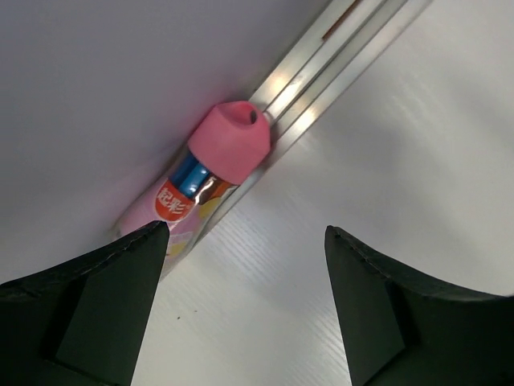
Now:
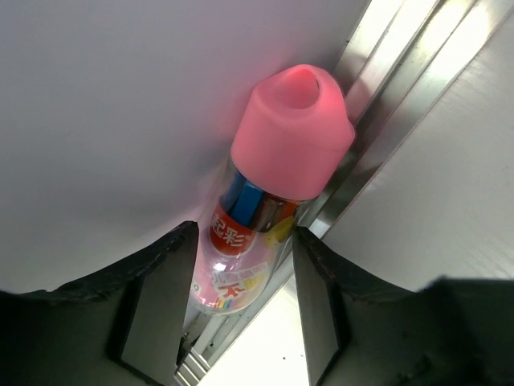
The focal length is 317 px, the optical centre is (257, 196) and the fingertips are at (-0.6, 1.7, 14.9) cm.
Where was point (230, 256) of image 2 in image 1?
[169, 221]
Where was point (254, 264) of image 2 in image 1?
[184, 231]
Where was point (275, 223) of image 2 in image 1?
[209, 198]
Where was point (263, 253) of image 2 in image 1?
[193, 223]
